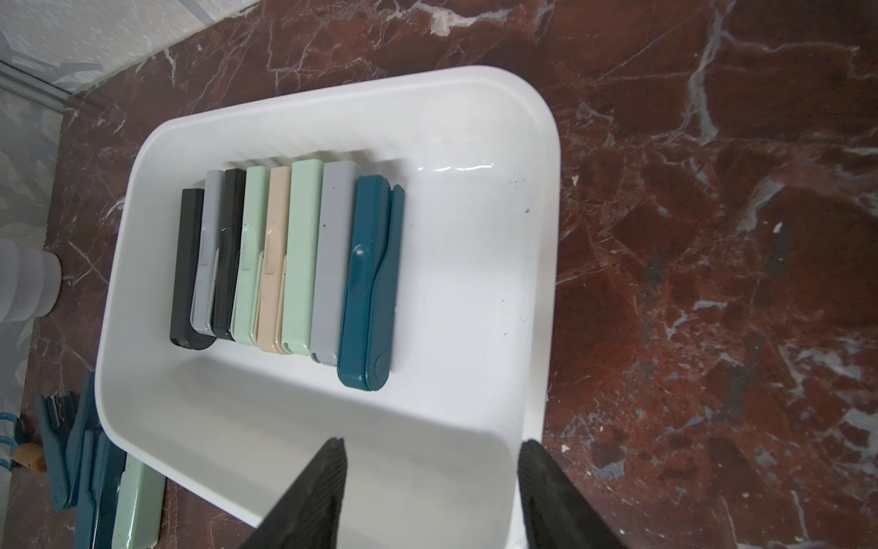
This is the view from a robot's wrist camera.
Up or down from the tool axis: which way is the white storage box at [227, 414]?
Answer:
down
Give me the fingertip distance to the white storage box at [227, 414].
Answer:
10.7 inches
